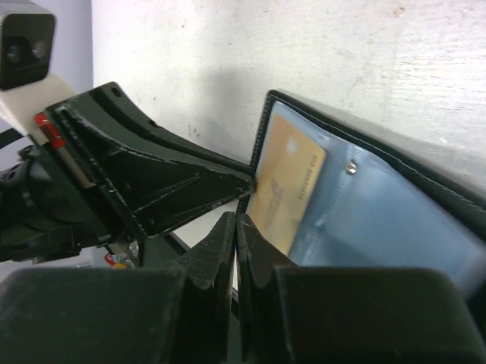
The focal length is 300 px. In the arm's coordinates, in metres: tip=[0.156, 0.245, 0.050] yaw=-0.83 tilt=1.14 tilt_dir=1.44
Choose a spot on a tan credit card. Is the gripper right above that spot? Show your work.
Tan credit card: at (291, 159)
Going straight down, the gripper lands at: (286, 210)
Offset right in the picture ~ 0.002 m
Offset up in the picture ~ 0.029 m
Picture right, in the arm's axes = (cos(yaw), sin(yaw)) = (cos(-0.83), sin(-0.83)) = (0.675, -0.738)
Picture up, in the arm's axes = (-sin(yaw), cos(yaw)) = (0.738, 0.675)
Move = offset right * picture right + offset up * picture up = 0.002 * (0.675, -0.738) + 0.029 * (0.738, 0.675) = (0.023, 0.018) m
New position = tip + move = (0.156, 0.245) + (0.023, 0.018) = (0.179, 0.263) m
Length of the move = sqrt(0.023**2 + 0.018**2) = 0.029 m
Lined up (within 0.02 m)? 0.029 >= 0.02, so no
